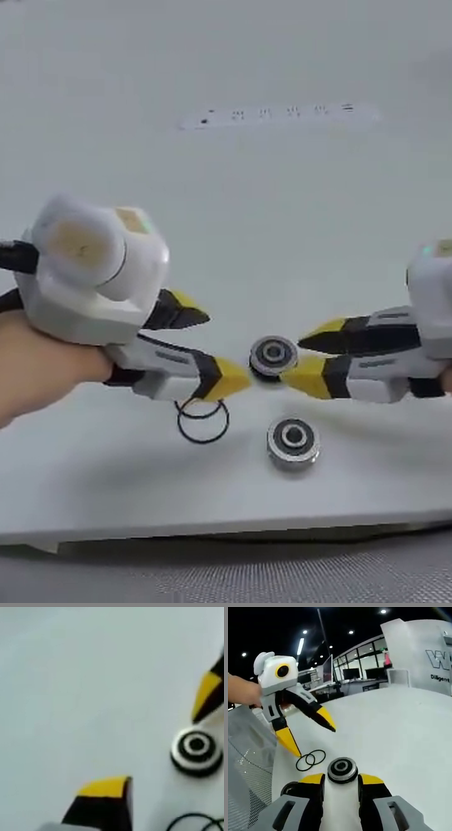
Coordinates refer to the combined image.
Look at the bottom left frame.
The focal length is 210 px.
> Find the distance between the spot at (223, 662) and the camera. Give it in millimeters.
165mm
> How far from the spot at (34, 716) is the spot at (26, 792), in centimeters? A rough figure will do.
10cm
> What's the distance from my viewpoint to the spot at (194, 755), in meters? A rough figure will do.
0.16m
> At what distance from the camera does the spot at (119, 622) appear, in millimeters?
374mm
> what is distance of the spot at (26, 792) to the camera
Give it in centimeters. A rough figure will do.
20cm
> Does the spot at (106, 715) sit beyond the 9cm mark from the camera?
Yes
